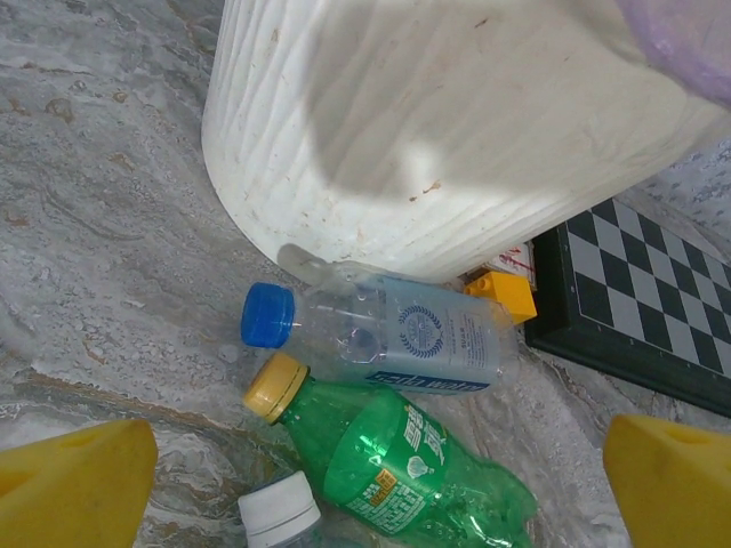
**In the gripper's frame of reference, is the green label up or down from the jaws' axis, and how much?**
Down: 3.9 inches.

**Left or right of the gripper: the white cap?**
Left.

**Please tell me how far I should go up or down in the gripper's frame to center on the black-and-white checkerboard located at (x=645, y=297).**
Down: 4.8 inches.

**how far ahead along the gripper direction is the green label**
2.6 inches.

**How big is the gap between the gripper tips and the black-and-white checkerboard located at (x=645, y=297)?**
15.8 inches.

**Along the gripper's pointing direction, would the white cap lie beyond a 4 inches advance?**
No.

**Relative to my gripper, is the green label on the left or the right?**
Right.

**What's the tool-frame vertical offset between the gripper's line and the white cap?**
Down: 3.5 inches.

